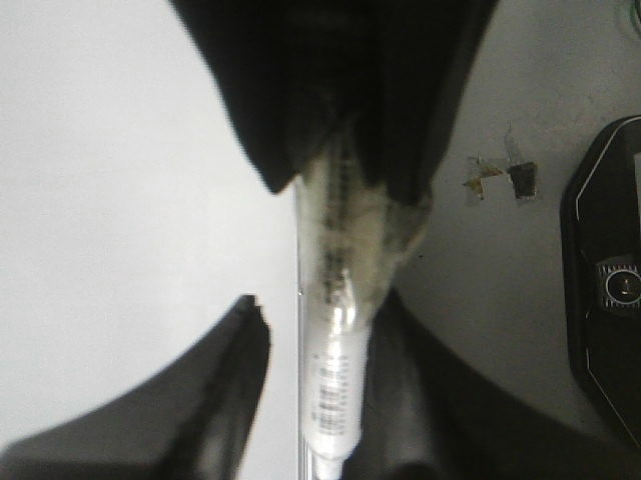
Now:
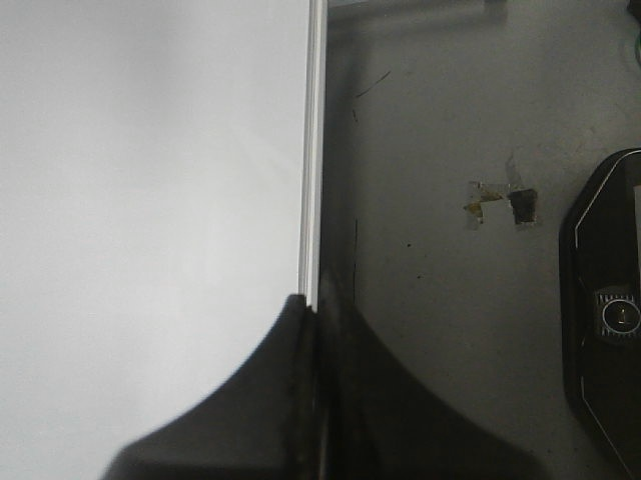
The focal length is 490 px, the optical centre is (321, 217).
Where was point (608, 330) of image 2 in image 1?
[611, 301]
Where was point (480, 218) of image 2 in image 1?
[480, 194]
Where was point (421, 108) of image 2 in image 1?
hidden
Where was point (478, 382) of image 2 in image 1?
[483, 357]
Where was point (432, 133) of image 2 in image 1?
hidden
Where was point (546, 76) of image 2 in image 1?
[541, 46]
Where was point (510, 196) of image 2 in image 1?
[509, 170]
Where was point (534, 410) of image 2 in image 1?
[540, 382]
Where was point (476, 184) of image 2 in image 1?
[475, 160]
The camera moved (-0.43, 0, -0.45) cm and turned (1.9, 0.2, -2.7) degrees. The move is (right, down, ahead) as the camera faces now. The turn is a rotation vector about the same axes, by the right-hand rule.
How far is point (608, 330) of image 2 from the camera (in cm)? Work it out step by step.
Same point in image 1: (611, 301)
Lens distortion: small
Corrected for the turn = (611, 301) rotated by (-1.9, -0.2, 2.7) degrees = (606, 331)
Shift in x = 606 - 608 = -2 px, too small to triangulate
Depth: about 72.4 cm
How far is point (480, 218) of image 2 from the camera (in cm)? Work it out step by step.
Same point in image 1: (480, 194)
Lens distortion: small
Corrected for the turn = (480, 194) rotated by (-1.9, -0.2, 2.7) degrees = (479, 218)
Shift in x = 479 - 480 = -1 px, too small to triangulate
Depth: about 94.5 cm
